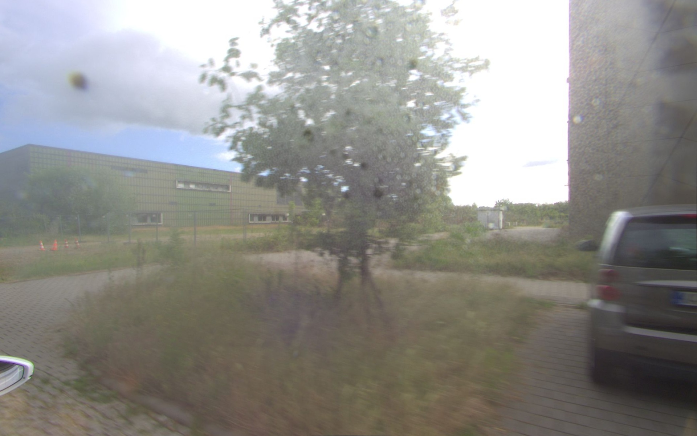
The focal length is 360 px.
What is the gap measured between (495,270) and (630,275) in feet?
18.9

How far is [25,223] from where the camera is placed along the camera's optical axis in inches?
1163

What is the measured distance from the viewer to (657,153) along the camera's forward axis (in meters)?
12.8

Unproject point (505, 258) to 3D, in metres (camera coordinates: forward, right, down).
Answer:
(8.63, 3.79, 0.80)

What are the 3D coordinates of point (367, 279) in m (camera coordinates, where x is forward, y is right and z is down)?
(4.85, 0.26, 0.72)

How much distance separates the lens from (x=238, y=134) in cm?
381

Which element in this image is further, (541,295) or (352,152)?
(541,295)

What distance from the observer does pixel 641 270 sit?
2927 millimetres

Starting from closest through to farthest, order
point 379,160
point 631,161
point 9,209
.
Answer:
point 379,160 → point 631,161 → point 9,209

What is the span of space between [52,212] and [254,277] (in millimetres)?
35366

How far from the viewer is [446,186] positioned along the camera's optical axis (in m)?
4.33

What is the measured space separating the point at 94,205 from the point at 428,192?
3815 centimetres

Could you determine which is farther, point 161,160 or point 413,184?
point 161,160

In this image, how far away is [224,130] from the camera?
3814 mm

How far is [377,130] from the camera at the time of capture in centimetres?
348

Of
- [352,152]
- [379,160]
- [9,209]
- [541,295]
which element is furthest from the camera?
[9,209]

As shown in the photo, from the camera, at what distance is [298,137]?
400cm

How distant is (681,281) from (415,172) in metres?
2.36

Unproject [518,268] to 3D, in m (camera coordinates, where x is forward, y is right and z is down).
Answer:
(8.35, 3.97, 0.98)

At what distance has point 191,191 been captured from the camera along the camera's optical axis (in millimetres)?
59512

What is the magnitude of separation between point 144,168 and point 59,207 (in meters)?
22.2

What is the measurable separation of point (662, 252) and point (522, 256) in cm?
637

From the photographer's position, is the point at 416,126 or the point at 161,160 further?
the point at 161,160
